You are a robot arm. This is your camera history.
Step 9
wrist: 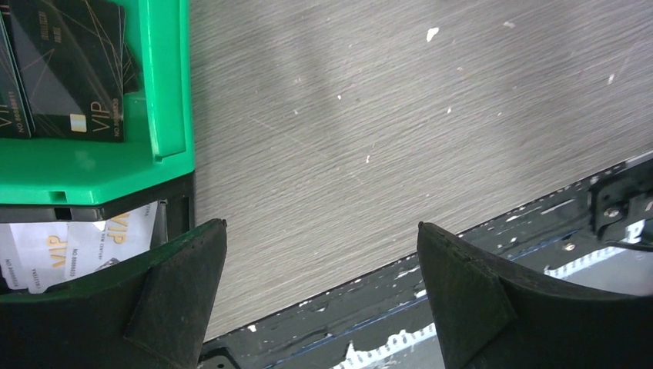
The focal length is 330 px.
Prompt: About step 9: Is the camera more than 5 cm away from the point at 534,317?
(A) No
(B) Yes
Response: (B) Yes

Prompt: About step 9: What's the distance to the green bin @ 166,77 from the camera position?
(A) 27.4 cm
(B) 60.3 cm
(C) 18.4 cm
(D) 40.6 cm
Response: (C) 18.4 cm

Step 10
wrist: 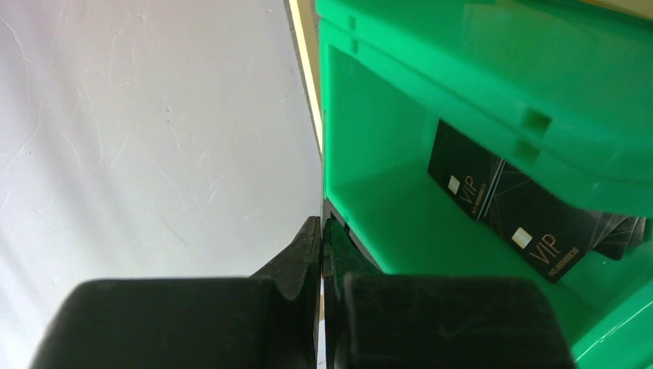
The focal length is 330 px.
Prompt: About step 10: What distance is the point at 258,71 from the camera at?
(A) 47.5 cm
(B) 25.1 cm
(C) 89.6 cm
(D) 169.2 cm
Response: (A) 47.5 cm

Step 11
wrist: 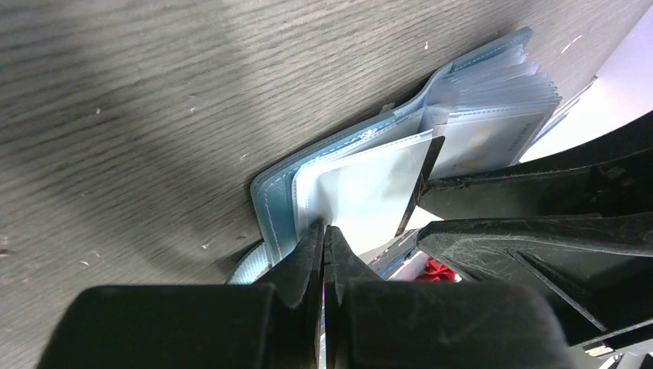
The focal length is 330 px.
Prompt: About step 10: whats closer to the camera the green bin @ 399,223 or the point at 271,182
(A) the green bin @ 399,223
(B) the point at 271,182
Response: (A) the green bin @ 399,223

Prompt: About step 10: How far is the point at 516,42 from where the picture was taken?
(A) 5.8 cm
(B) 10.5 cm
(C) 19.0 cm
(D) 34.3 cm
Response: (B) 10.5 cm

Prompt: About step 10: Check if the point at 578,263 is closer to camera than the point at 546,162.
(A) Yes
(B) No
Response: (B) No

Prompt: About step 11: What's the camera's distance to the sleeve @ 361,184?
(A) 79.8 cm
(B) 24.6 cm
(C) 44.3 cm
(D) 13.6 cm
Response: (D) 13.6 cm

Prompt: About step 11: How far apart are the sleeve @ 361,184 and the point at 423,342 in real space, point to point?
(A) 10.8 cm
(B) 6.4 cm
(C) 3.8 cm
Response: (A) 10.8 cm

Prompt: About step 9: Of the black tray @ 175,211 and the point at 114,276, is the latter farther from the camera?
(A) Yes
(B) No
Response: (B) No

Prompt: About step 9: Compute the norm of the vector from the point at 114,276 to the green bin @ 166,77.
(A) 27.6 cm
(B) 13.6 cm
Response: (B) 13.6 cm

